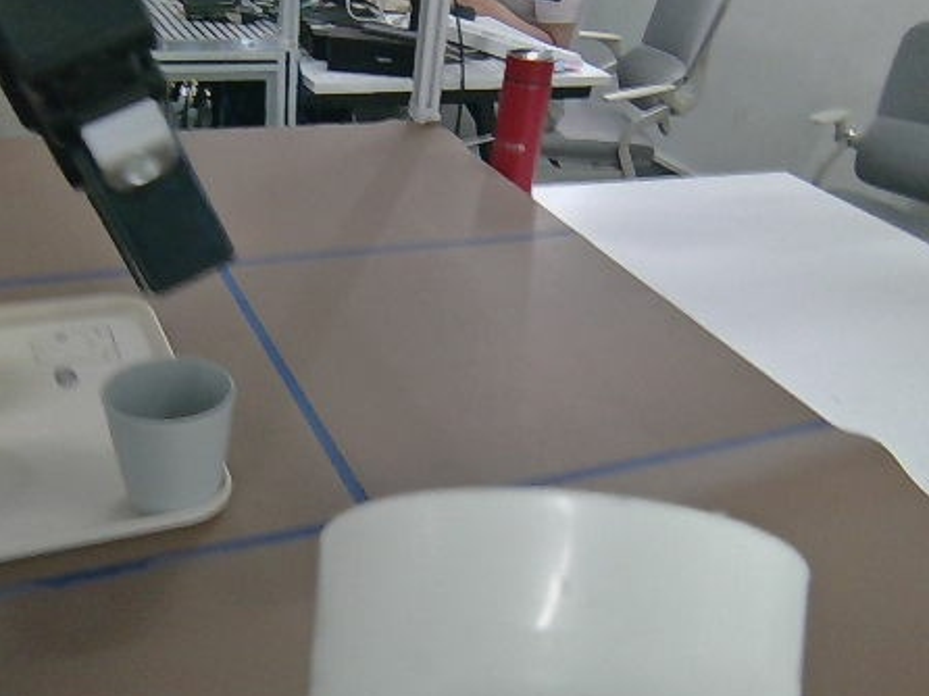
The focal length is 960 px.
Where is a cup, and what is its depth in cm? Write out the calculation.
Position in the image: (169, 405)
Edge pixels: (162, 358), (189, 506)
Size in the image = sqrt((189 - 162)^2 + (506 - 358)^2) = 150 px
Real size ≈ 9.4 cm
Distance from the camera = focal length * real size / size in the image = 960 * 9.4 / 150 = 60.2 cm
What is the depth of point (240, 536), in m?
0.599
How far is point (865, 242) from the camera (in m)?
1.419
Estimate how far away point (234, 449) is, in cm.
67.5
